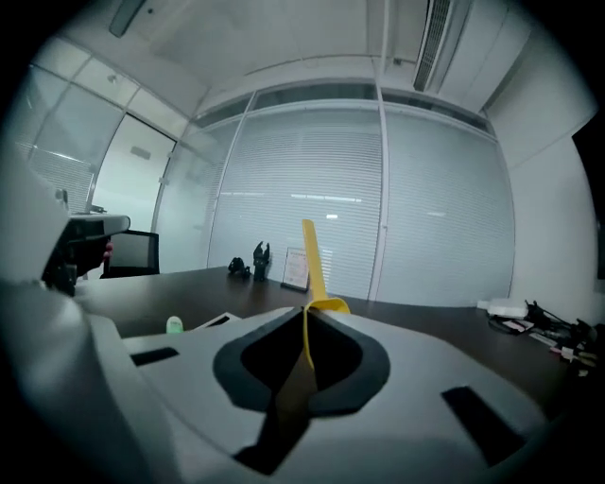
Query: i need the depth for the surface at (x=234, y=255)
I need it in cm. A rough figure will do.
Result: 102 cm
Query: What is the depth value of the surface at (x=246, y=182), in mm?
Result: 1051 mm
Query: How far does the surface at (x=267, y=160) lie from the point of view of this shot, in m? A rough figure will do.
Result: 1.02 m
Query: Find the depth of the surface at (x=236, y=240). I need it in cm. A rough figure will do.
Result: 103 cm
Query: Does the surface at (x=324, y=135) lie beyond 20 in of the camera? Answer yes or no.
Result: yes
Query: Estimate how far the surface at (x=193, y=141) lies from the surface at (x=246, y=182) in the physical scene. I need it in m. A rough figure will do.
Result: 1.30 m
